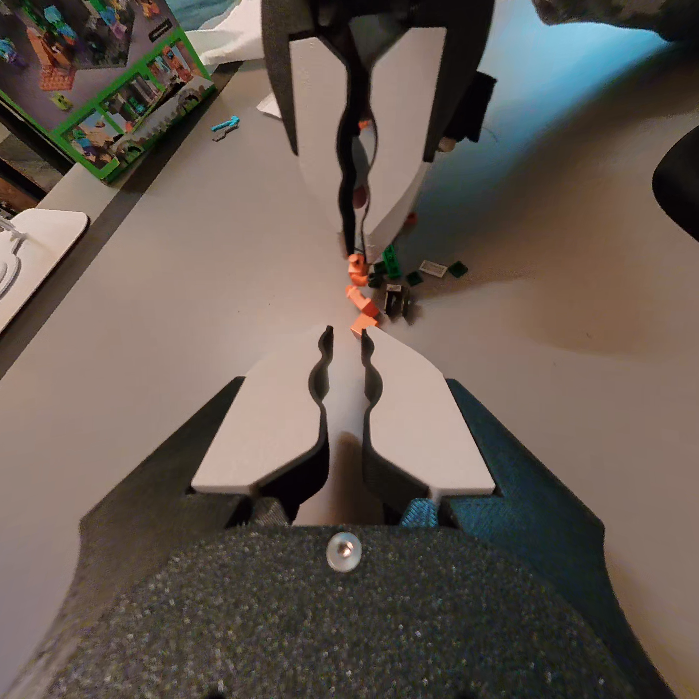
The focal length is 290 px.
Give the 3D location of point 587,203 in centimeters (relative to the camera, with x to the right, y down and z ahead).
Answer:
(14.1, -8.7, 17.4)

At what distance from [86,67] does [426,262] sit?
0.411 metres

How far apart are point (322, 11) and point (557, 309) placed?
16.9cm

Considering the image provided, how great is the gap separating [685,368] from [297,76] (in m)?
0.213

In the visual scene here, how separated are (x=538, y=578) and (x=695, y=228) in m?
0.201

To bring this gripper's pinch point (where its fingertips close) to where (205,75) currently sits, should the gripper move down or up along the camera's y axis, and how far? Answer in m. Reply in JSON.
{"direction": "up", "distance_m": 0.335}

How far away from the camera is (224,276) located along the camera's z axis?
23.4 cm

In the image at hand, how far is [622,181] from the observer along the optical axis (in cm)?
17.3

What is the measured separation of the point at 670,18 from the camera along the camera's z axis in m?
0.176

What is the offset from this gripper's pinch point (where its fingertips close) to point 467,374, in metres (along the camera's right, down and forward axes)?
(0.063, 0.022, 0.010)

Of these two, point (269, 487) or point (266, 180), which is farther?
point (266, 180)

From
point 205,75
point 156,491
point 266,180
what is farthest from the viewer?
point 205,75

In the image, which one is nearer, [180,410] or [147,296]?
[180,410]

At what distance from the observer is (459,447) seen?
72mm

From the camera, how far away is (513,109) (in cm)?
22.2

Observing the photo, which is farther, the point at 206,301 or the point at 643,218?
the point at 206,301

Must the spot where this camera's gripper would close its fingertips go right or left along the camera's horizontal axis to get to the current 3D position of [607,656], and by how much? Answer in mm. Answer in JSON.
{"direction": "right", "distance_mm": 36}

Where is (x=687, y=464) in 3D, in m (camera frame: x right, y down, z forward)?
(0.134, 0.046, 0.116)

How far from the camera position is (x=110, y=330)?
244mm

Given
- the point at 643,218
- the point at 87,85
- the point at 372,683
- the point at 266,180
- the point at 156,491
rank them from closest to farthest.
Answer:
the point at 372,683, the point at 156,491, the point at 643,218, the point at 266,180, the point at 87,85

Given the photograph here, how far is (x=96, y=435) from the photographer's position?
0.203 m

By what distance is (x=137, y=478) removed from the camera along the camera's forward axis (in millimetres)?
63

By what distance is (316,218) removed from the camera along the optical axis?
0.764 ft

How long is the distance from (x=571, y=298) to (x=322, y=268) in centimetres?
15.1

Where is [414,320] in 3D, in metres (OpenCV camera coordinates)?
(0.039, -0.017, 0.174)

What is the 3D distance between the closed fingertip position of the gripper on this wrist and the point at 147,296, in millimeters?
204

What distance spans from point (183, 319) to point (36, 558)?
0.168 meters
